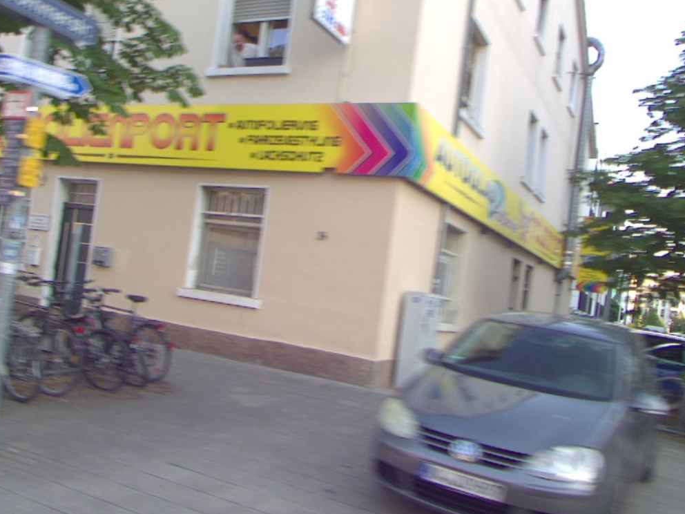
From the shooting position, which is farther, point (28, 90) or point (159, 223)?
point (159, 223)

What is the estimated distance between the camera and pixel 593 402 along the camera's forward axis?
5.09 m

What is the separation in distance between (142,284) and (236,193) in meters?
2.30

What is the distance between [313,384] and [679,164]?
22.1 feet

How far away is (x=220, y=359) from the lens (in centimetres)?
1076

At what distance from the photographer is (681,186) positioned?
11182 mm

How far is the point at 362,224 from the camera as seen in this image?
9992 millimetres

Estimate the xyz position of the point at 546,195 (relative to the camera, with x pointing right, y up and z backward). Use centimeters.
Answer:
(576, 166, -1949)

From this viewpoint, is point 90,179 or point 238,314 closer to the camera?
point 238,314

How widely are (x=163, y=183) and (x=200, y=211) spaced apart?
88 centimetres

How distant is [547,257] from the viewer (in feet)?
64.7

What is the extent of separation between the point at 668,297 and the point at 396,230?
624cm

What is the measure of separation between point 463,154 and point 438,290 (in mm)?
2384

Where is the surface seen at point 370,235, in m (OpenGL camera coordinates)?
(0.40, 0.29, -9.91)

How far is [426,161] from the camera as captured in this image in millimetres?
10276

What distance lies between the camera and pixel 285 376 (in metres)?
9.88

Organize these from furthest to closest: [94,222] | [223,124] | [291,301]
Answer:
[94,222], [223,124], [291,301]

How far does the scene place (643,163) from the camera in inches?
448

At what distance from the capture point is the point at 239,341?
10661mm

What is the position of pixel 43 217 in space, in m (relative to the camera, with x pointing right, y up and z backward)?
(-5.71, 0.72, -12.90)

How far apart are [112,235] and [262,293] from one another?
338cm

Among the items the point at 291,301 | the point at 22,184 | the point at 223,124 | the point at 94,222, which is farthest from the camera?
the point at 94,222

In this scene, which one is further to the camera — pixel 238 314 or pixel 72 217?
pixel 72 217
